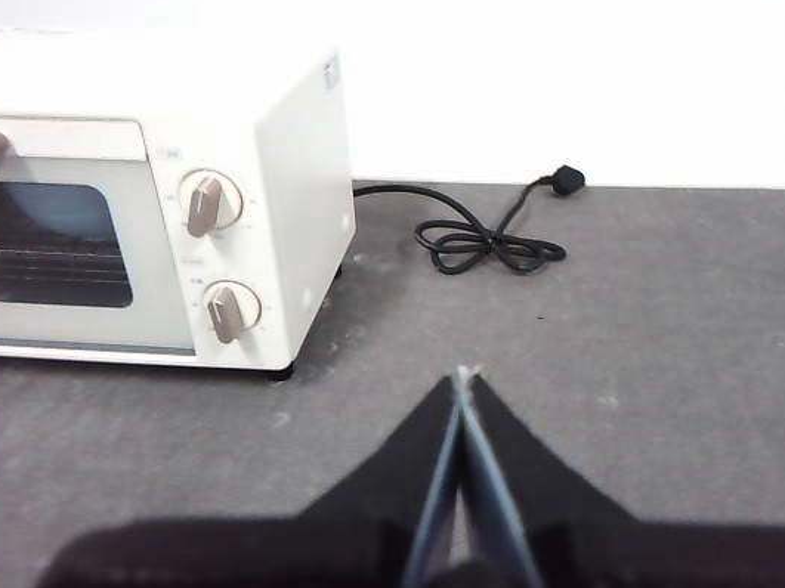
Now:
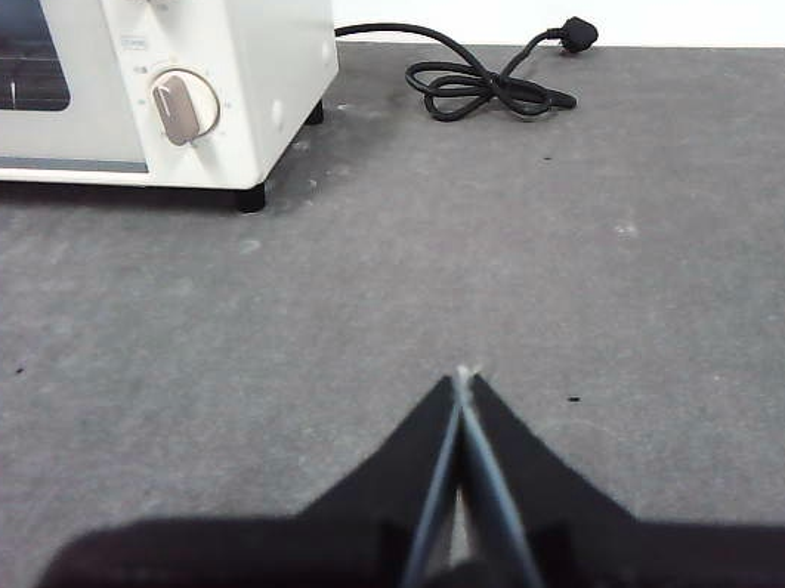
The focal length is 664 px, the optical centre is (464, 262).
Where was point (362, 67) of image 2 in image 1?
[374, 209]
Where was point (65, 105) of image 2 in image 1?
[128, 304]
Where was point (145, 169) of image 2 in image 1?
[193, 352]
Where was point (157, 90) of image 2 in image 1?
[211, 303]
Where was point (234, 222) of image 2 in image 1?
[266, 393]
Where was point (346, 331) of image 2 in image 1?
hidden
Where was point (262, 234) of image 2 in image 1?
[291, 406]
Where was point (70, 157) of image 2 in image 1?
[128, 342]
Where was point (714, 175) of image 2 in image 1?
[686, 338]
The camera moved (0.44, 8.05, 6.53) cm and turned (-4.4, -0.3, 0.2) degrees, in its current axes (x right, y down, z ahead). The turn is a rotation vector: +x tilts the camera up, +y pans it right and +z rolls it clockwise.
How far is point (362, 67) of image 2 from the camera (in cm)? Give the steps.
Same point in image 1: (374, 209)
Lens distortion: small
Without the rotation = (374, 209) rotated by (4.4, 0.3, -0.2) degrees = (376, 158)
Parallax in y = 158 - 67 = 91 px
Pixels from centre = 158 - 262 = -104 px
Depth = (focal length * move down - pixels from centre * move ahead) / parallax = (664 * 8.05 - (-104) * 6.53) / 91 = (5345.2 - (-679.12)) / 91 = 6024.32 / 91 = 66.2 cm
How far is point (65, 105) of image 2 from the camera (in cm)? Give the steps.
Same point in image 1: (128, 304)
Lens distortion: small
Without the rotation = (128, 304) rotated by (4.4, 0.3, -0.2) degrees = (133, 254)
Parallax in y = 254 - 105 = 149 px
Pixels from centre = 254 - 262 = -8 px
Depth = (focal length * move down - pixels from centre * move ahead) / parallax = (664 * 8.05 - (-8) * 6.53) / 149 = (5345.2 - (-52.24)) / 149 = 5397.44 / 149 = 36.2 cm
